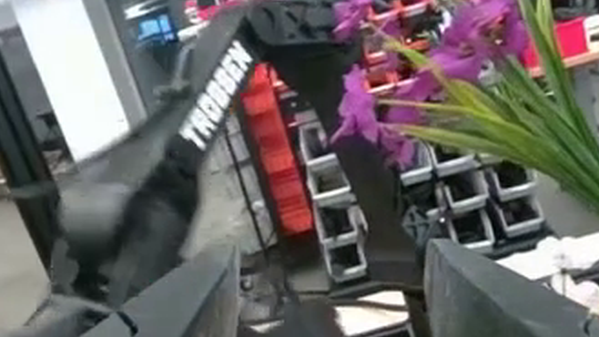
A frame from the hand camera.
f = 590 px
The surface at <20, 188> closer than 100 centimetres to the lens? yep
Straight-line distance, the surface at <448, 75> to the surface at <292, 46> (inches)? approximately 7.1 inches
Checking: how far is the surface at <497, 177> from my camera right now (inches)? approximately 89.1 inches
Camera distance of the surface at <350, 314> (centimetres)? approximately 77.7 centimetres
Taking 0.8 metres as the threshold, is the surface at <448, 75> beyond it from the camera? nope
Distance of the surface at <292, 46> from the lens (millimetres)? approximately 468 millimetres
